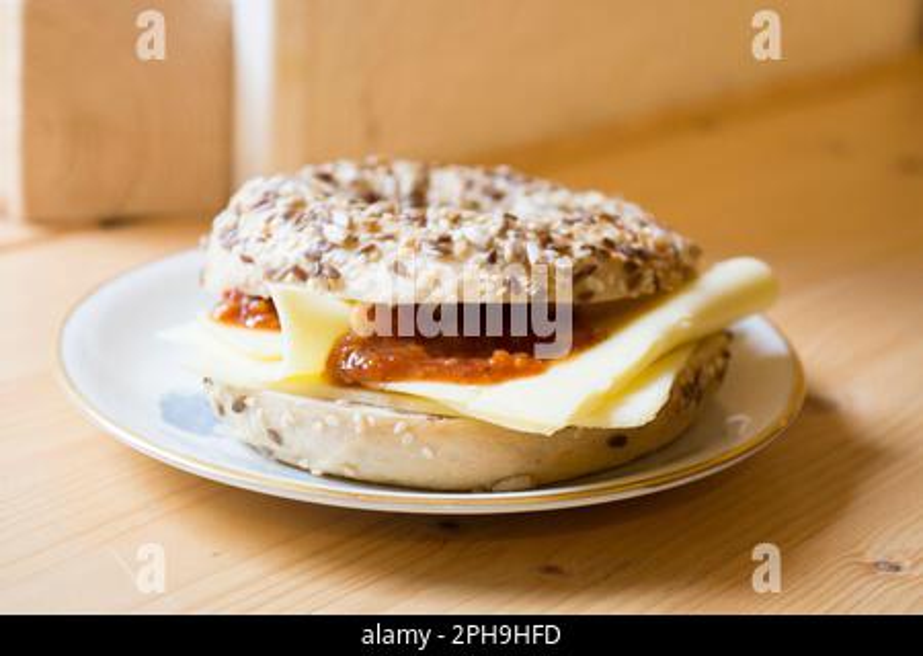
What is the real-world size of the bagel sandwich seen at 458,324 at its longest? Maybe 13.6cm.
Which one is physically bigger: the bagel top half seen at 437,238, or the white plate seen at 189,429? It's the white plate.
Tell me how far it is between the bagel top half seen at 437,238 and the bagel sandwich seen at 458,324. ~2.0cm
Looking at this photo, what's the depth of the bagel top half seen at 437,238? It's about 50.0cm away.
